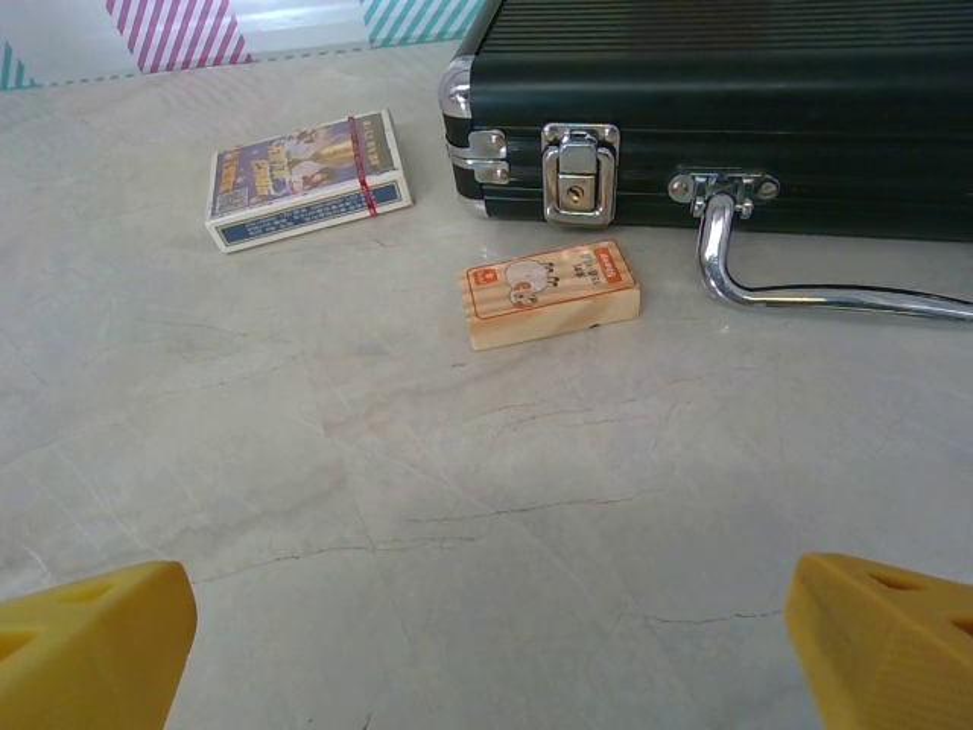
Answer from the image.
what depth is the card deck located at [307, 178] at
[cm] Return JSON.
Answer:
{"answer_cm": 26}
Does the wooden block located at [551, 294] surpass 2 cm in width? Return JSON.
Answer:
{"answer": true}
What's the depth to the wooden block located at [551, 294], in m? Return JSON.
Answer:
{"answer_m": 0.20}
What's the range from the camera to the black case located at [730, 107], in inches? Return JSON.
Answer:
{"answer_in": 7}
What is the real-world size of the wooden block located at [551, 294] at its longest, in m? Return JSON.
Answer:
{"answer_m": 0.06}
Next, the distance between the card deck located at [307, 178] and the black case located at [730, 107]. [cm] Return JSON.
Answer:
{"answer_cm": 17}
